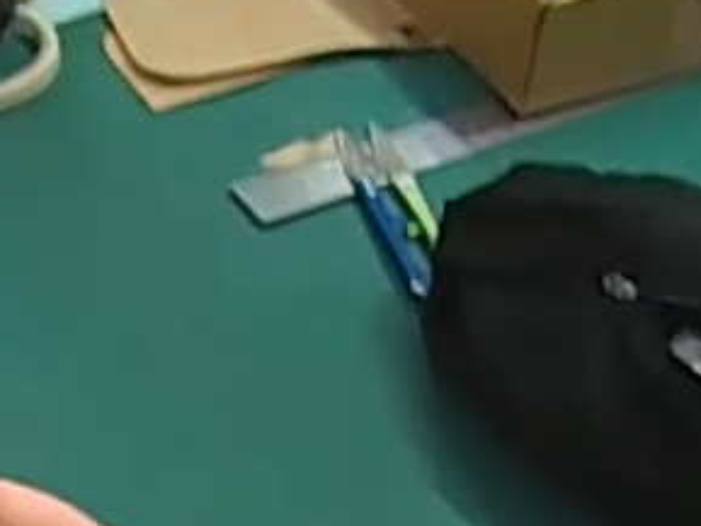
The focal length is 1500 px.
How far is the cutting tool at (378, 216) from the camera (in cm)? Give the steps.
Edge pixels: (336, 131), (427, 297)
True span across the line of sight ~ 8.2 cm
Apparent span = sqrt((427 - 336)**2 + (297 - 131)**2) = 189 px
Distance = focal length * true span / apparent span = 1500 * 8.2 / 189 = 65.1 cm
